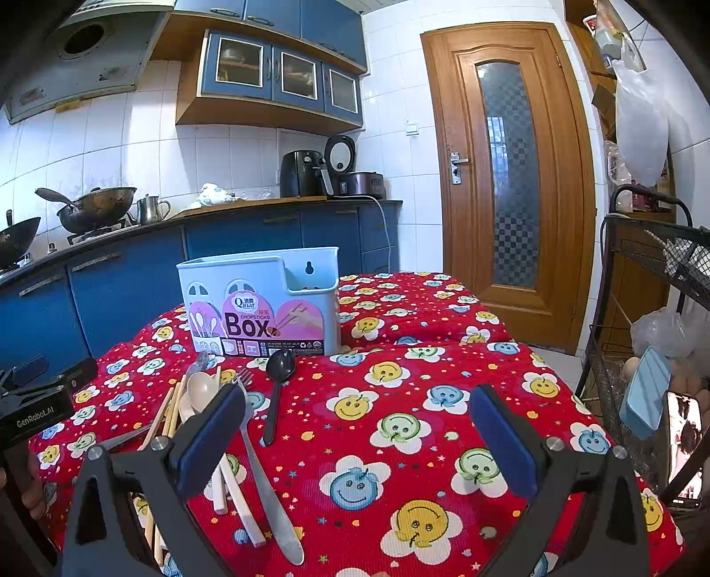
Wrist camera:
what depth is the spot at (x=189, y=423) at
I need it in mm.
Around 72 millimeters
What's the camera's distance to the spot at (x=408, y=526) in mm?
Around 99 millimeters
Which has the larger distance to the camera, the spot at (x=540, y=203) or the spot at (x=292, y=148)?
The spot at (x=292, y=148)
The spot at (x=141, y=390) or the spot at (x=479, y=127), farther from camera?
The spot at (x=479, y=127)
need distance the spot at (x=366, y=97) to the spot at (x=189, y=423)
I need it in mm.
Around 1945 millimeters
